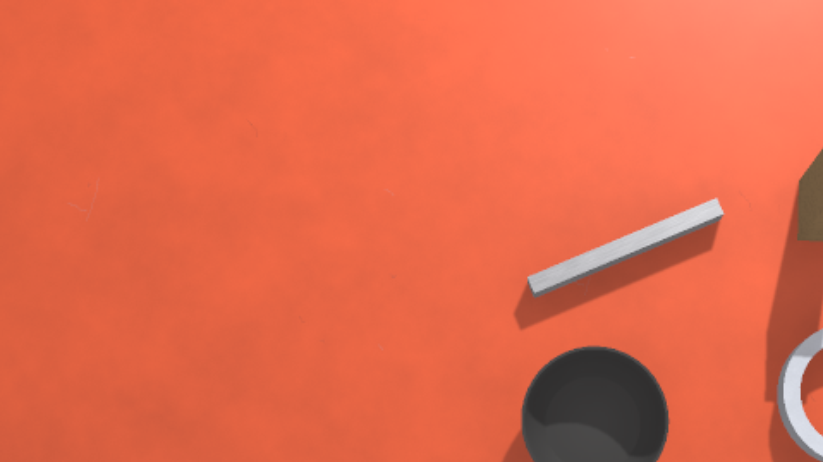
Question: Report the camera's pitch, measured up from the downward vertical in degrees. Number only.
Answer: 14

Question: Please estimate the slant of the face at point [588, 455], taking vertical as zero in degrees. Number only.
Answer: 90

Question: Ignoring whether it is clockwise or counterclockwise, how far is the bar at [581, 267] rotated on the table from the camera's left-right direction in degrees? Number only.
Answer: 22

